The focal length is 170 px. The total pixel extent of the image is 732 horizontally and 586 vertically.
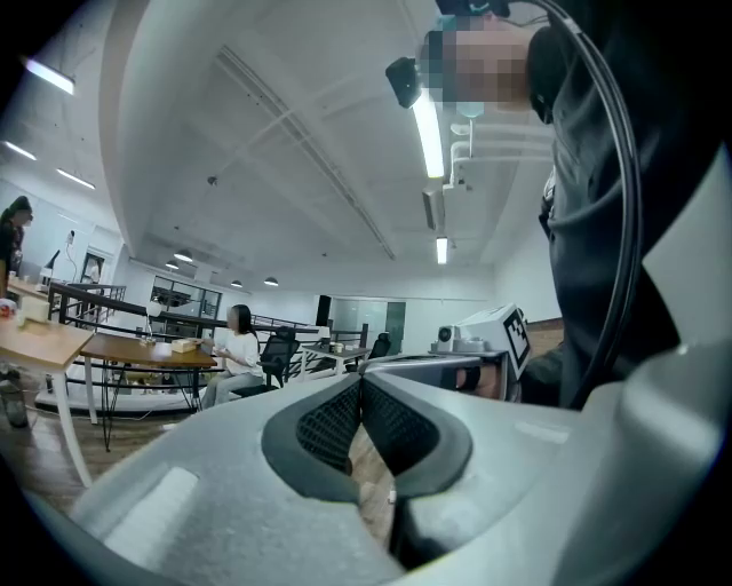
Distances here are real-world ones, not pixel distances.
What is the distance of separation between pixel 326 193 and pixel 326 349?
2.99m

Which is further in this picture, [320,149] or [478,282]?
[478,282]

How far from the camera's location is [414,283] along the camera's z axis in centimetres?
530.9

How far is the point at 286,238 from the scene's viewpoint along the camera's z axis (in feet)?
16.87

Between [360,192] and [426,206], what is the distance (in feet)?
4.12

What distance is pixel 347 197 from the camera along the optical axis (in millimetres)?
3015

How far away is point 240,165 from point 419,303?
555.3 centimetres

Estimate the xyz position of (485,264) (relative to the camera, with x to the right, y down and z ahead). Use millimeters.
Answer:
(3590, -788, 4460)

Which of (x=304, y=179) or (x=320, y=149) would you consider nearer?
(x=320, y=149)

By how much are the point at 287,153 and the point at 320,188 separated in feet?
2.99

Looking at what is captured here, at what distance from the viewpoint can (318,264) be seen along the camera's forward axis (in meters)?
6.36

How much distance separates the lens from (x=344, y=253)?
5.93 meters

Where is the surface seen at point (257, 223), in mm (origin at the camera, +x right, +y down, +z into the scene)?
(-3041, -1956, 4339)

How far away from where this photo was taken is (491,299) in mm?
4261

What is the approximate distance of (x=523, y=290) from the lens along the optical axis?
2.60 metres

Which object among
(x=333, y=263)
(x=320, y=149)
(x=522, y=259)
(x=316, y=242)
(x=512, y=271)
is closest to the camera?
(x=320, y=149)

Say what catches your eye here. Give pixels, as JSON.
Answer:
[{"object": "box", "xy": [181, 345]}]

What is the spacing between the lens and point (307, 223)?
13.944ft
